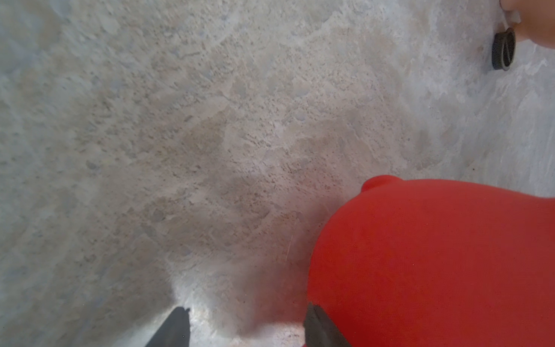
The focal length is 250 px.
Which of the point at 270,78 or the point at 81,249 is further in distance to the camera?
the point at 270,78

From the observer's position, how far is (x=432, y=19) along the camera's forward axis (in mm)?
185

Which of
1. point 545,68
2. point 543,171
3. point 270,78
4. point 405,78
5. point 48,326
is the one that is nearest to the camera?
point 48,326

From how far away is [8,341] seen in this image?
0.066 metres

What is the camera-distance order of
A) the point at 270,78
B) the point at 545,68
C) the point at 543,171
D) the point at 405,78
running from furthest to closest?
the point at 543,171 > the point at 545,68 > the point at 405,78 > the point at 270,78

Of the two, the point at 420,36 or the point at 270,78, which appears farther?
the point at 420,36

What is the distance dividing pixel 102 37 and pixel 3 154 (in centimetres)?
4.2

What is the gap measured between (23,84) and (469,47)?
0.939 ft

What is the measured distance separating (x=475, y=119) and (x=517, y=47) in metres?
0.107

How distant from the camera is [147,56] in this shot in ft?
0.261

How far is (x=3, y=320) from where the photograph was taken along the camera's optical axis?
0.212 feet

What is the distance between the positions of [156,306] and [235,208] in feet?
0.151

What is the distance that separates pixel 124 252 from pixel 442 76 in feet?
0.766

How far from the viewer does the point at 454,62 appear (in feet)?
0.697

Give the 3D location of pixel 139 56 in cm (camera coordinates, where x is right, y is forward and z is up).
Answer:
(-4.6, 7.8, 3.6)

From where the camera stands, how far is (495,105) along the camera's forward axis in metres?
0.278

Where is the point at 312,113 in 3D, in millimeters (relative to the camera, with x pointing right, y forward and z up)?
(17, 129, 28)

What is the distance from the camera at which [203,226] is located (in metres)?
0.100

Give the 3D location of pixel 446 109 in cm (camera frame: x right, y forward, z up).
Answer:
(13.2, 21.6, 4.7)

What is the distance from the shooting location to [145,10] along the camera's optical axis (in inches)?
3.05

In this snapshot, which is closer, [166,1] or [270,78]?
[166,1]

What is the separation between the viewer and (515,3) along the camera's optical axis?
0.245 meters

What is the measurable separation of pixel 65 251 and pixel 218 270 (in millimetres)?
55
